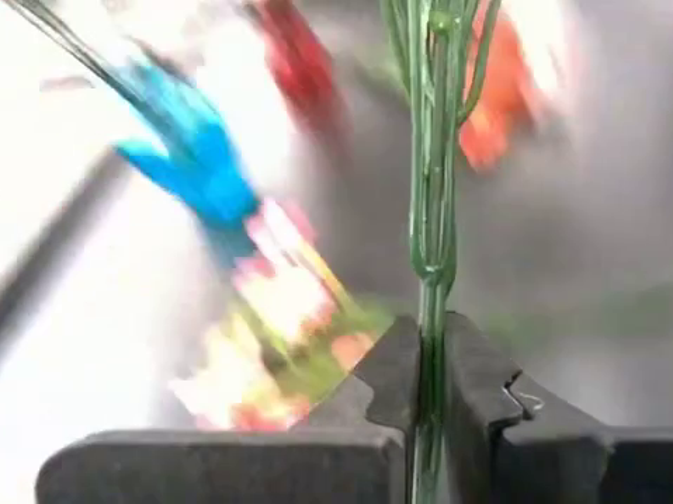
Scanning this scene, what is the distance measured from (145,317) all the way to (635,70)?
44.3cm

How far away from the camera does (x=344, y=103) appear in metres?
0.45

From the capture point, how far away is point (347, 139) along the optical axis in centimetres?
41.7

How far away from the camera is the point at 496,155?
0.35m

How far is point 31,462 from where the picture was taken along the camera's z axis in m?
0.32

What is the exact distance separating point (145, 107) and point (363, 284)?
209 millimetres

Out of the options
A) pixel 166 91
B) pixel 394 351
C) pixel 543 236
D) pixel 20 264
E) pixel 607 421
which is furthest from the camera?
pixel 20 264

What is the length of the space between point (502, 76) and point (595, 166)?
0.385 ft

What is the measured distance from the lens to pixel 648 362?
22.7 cm

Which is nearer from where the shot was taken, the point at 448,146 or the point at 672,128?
the point at 448,146

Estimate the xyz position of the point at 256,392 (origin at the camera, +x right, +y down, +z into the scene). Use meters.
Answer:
(-0.045, 0.080, 0.264)

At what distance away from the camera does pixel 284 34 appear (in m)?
0.47

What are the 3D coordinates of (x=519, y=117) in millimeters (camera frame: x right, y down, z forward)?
(152, -112, 366)

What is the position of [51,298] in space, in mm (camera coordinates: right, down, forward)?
(-245, 40, 415)

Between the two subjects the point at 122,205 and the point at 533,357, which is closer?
the point at 533,357

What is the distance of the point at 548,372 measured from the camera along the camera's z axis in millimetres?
242

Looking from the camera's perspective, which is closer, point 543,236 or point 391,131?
point 543,236

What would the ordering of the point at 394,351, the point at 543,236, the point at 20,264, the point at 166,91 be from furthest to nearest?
the point at 20,264, the point at 166,91, the point at 543,236, the point at 394,351

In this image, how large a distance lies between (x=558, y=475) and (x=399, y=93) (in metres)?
0.43

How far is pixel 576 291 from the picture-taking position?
26.3 centimetres

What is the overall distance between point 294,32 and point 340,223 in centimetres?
24.1

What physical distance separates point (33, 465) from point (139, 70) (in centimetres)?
28.2

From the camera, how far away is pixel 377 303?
0.999 ft
